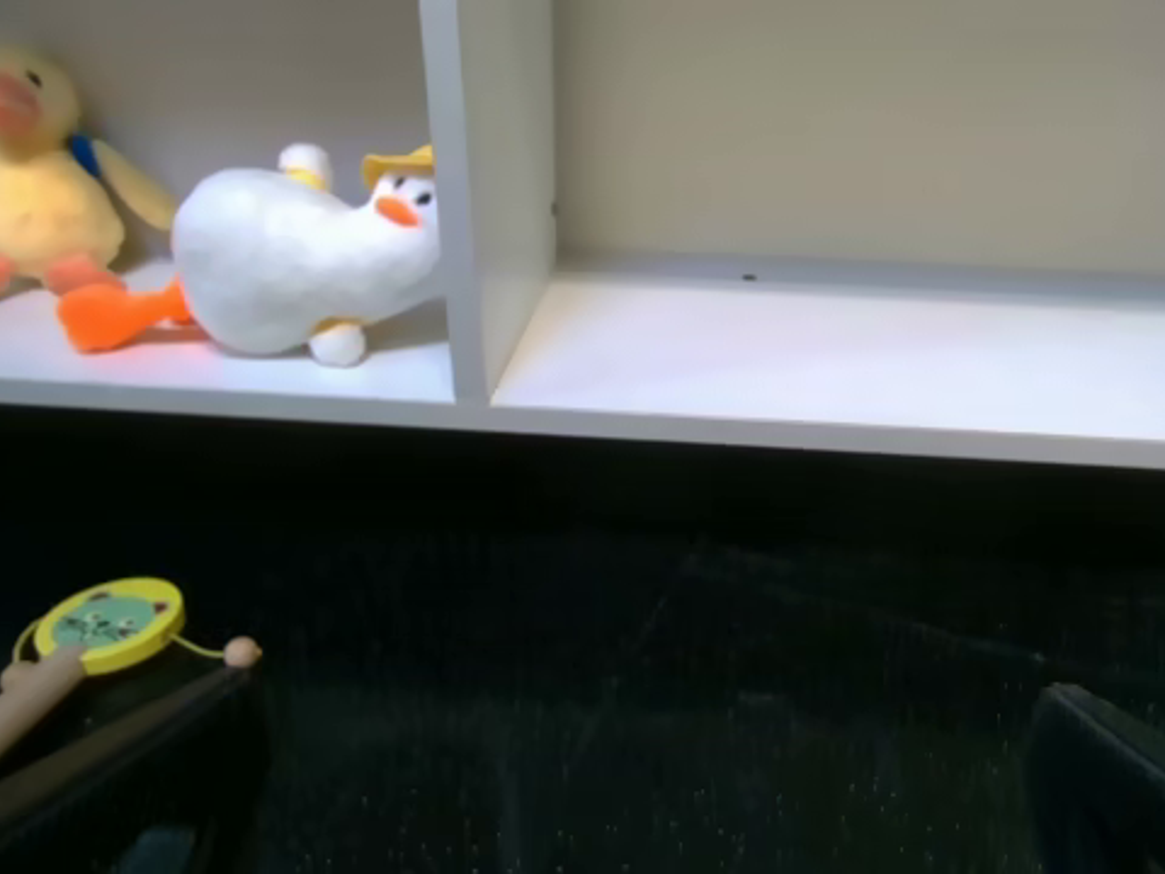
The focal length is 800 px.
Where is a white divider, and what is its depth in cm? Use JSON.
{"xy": [484, 195], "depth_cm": 29.1}
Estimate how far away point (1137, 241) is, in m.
0.455
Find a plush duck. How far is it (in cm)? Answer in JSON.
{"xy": [8, 180], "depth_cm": 37.8}
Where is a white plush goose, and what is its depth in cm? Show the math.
Pixel: (299, 253)
Edge pixels: (245, 352), (253, 167)
Size in pixels = √((253 - 245)² + (352 - 167)²) = 185 px
True size ≈ 7.6 cm
Distance from the camera = focal length · true size / size in pixels = 800 · 7.6 / 185 = 32.9 cm
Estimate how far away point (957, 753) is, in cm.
28.3
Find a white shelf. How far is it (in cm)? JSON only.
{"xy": [967, 365], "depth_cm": 35.6}
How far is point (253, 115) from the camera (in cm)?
41.9
